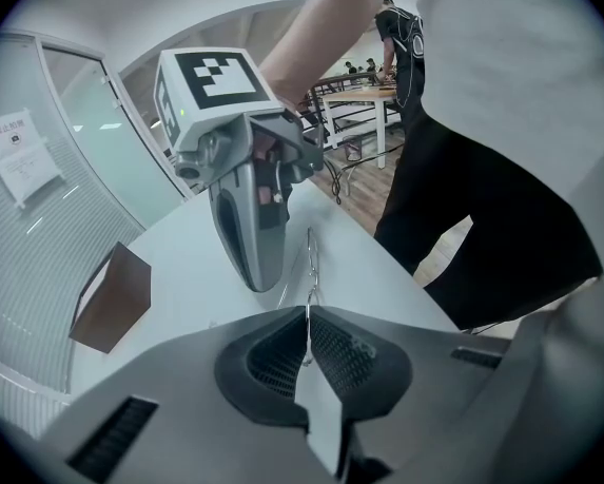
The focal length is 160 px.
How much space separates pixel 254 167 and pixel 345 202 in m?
1.302

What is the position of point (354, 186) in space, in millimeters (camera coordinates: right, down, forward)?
(498, -525, 1396)

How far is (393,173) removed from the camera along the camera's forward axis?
53.14 inches

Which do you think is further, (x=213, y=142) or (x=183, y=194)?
(x=183, y=194)

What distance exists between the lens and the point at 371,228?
3.510 ft

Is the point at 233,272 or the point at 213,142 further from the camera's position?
the point at 233,272

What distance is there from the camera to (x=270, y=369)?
6.5 cm

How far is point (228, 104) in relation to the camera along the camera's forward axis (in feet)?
0.213

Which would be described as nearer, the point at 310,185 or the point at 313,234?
the point at 313,234

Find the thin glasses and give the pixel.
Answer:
(312, 263)

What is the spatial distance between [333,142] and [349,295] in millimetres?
2400

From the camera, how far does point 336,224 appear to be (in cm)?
20.9

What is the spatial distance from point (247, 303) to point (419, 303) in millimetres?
181

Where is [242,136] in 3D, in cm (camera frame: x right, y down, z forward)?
(-3.5, -6.1, 7.8)

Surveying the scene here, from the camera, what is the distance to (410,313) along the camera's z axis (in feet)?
0.394

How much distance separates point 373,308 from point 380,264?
47 millimetres

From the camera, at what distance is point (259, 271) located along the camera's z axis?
11.7 centimetres

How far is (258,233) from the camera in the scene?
0.107m
